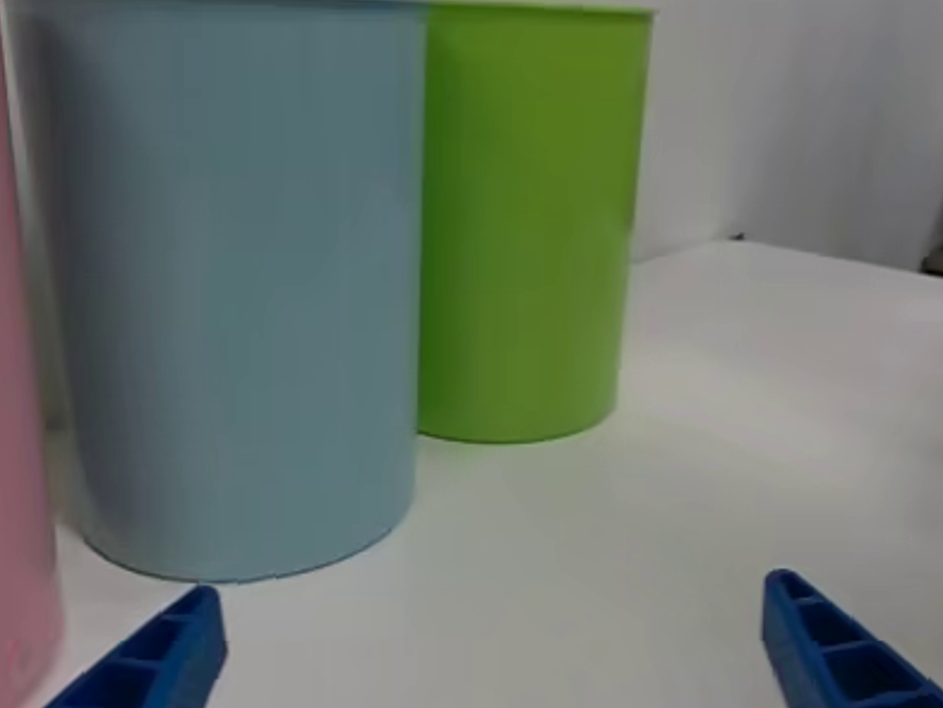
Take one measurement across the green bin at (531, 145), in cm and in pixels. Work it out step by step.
True span ~ 21.7 cm
Edge pixels: (525, 439), (540, 5)
Span in pixels = sqrt((540 - 525)**2 + (439 - 5)**2) = 434 px
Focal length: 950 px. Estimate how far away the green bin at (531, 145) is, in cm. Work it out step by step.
Depth = focal length * true span / span in pixels = 950 * 21.7 / 434 = 47.5 cm
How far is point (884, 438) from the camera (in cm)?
52.2
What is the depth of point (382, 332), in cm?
37.5
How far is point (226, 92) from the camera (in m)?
0.307
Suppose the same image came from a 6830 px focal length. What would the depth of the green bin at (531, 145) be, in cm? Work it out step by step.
Depth = focal length * true span / span in pixels = 6830 * 21.7 / 434 = 341.5 cm
